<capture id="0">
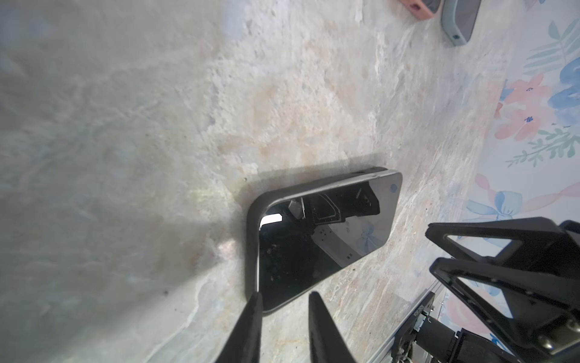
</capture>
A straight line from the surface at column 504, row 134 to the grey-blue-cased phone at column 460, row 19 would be 51.0 cm long.
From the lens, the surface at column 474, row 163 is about 47.4 cm away.
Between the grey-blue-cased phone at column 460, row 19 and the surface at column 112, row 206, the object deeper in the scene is the grey-blue-cased phone at column 460, row 19.
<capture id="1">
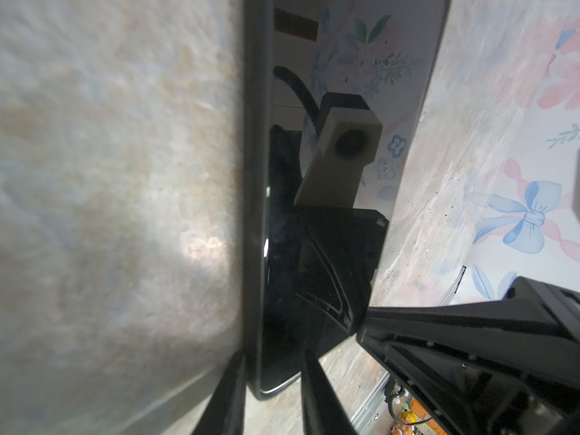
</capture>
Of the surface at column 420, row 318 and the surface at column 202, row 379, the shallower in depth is the surface at column 202, row 379.
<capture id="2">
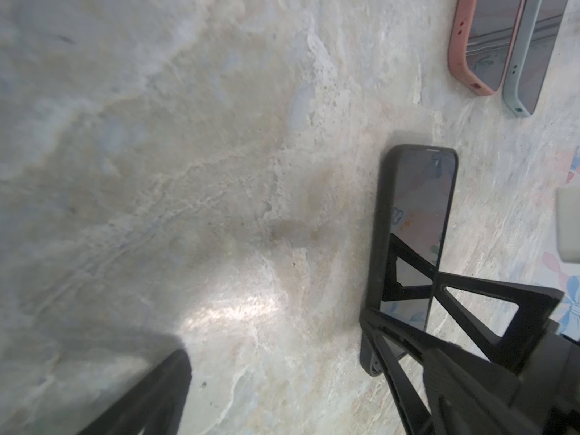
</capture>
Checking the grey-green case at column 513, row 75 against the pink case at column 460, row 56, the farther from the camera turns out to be the grey-green case.
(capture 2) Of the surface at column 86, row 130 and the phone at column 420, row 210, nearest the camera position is the surface at column 86, row 130.
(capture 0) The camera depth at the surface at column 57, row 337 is 7.3 cm.
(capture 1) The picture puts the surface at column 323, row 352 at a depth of 11.9 cm.
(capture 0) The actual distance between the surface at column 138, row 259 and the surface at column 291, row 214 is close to 7.2 cm.
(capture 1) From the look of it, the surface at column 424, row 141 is 15.8 cm from the camera.
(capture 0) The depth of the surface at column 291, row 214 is 11.4 cm.
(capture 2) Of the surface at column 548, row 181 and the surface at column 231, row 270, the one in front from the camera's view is the surface at column 231, row 270.
